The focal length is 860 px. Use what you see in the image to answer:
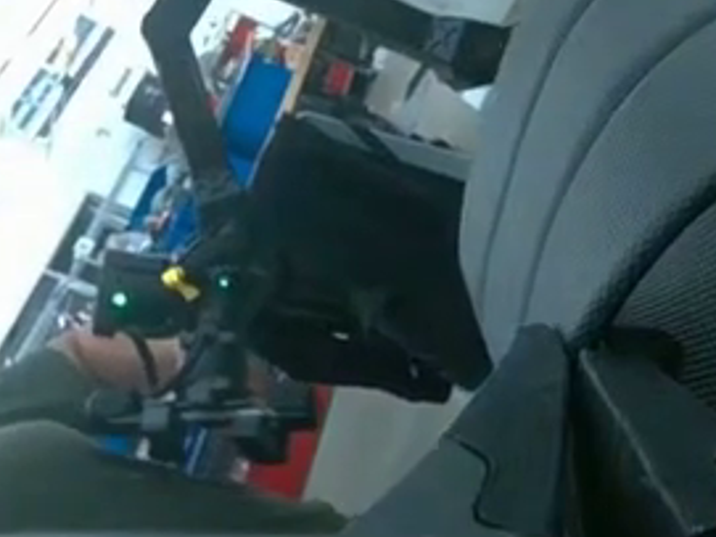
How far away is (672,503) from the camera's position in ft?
0.206

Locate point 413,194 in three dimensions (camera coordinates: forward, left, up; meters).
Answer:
(1.509, -0.102, 0.130)

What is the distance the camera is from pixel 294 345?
5.412ft

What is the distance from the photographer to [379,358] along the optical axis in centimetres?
166.2

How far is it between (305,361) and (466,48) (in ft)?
3.189

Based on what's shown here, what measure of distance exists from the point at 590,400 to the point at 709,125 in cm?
3.4

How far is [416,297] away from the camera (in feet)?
5.030

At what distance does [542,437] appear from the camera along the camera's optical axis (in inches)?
2.89

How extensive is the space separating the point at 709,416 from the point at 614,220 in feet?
0.102

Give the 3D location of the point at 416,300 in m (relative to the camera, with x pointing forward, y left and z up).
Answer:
(1.534, -0.108, -0.055)

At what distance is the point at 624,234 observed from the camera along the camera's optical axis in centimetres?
9.7

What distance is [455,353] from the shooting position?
5.112 feet

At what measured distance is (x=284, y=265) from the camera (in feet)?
4.884

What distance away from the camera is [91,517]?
0.568 metres

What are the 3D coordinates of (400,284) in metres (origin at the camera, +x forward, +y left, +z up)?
(1.523, -0.080, -0.027)
